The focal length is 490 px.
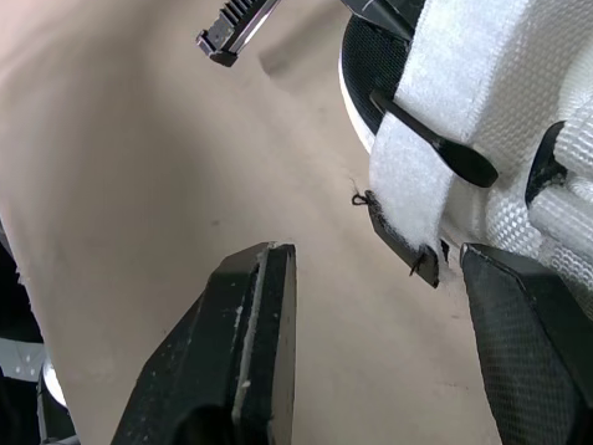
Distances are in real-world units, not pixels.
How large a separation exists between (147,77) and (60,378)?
0.417 ft

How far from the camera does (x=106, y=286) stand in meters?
0.19

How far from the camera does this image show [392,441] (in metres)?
0.13

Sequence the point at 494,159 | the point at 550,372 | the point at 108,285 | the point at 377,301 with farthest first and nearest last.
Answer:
the point at 108,285
the point at 377,301
the point at 494,159
the point at 550,372

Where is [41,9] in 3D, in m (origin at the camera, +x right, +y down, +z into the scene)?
(-0.141, -0.118, 0.271)

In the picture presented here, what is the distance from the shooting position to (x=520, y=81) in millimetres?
83

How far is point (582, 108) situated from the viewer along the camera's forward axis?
7.5cm

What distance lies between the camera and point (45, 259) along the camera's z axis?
207mm

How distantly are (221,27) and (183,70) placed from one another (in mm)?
51

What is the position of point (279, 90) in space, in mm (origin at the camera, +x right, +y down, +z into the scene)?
(-7, -50, 182)

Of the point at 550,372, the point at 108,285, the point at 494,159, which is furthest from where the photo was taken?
the point at 108,285

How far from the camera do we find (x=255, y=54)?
0.19 m

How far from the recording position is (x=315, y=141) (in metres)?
0.17

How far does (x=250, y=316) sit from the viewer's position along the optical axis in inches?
2.71

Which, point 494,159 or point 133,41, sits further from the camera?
point 133,41

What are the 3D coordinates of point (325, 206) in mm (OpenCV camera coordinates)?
(9, -5, 160)

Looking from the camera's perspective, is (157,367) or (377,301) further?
(377,301)

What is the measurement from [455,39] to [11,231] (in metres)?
0.21

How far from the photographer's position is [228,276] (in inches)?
3.00

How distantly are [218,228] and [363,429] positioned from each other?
84mm

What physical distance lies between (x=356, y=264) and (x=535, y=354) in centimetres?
8.6

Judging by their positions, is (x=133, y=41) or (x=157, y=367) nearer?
(x=157, y=367)

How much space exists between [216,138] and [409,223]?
106mm
